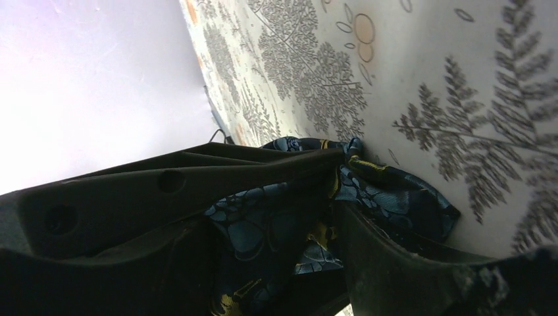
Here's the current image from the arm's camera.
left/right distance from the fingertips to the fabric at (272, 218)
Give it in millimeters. left by 3mm
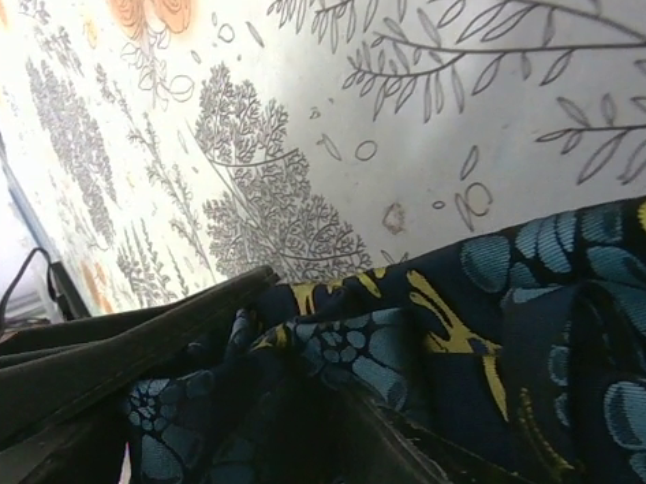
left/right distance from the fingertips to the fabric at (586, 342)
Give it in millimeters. right by 48mm
